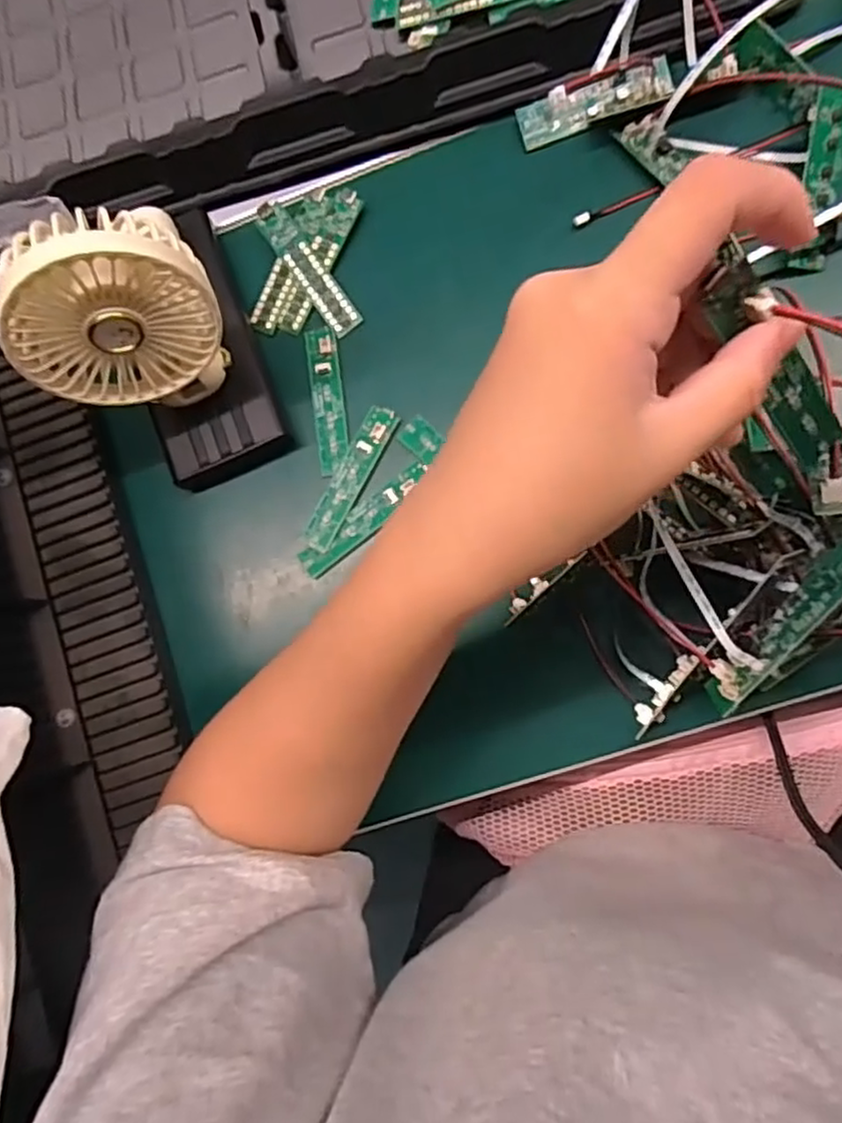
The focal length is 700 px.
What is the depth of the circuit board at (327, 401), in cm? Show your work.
Endpoints: (319, 327), (336, 469)
Real size ≈ 7.9 cm
Size in the image = sqrt((336 - 319)^2 + (469 - 327)^2) = 143 px
Distance from the camera = focal length * real size / size in the image = 700 * 7.9 / 143 = 38.7 cm
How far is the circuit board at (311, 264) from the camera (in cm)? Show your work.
Endpoints: (336, 192), (336, 338)
Real size ≈ 8.3 cm
Size in the image = 338 - 192 = 146 px
Distance from the camera = focal length * real size / size in the image = 700 * 8.3 / 146 = 39.8 cm
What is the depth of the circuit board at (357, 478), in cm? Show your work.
Endpoints: (387, 409), (310, 549)
Real size ≈ 8.6 cm
Size in the image = sqrt((387 - 310)^2 + (549 - 409)^2) = 160 px
Distance from the camera = focal length * real size / size in the image = 700 * 8.6 / 160 = 37.6 cm
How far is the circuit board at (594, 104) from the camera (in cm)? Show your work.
Endpoints: (518, 129), (670, 71)
Real size ≈ 8.9 cm
Size in the image = sqrt((670 - 518)^2 + (129 - 71)^2) = 163 px
Distance from the camera = focal length * real size / size in the image = 700 * 8.9 / 163 = 38.2 cm
